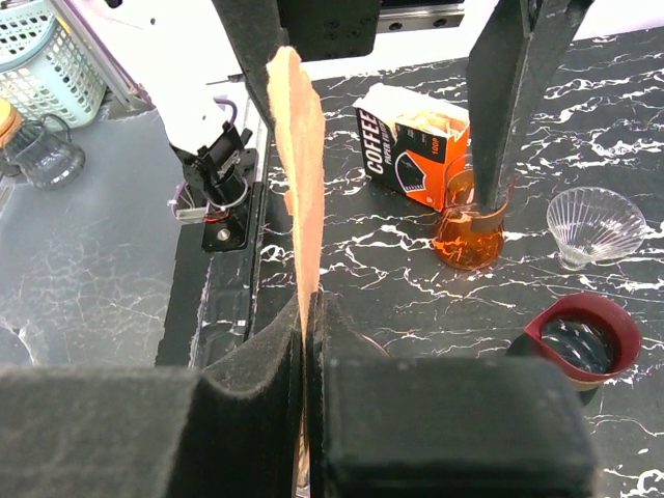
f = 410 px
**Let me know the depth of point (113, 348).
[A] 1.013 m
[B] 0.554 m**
B

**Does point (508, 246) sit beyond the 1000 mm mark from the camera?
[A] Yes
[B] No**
B

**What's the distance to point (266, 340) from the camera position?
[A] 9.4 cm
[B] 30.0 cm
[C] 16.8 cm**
A

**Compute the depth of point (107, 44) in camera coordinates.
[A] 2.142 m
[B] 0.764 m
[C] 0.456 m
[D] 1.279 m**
B

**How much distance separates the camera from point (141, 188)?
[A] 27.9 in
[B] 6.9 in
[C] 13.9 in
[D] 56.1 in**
A

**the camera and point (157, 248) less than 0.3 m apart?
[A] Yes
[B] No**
B

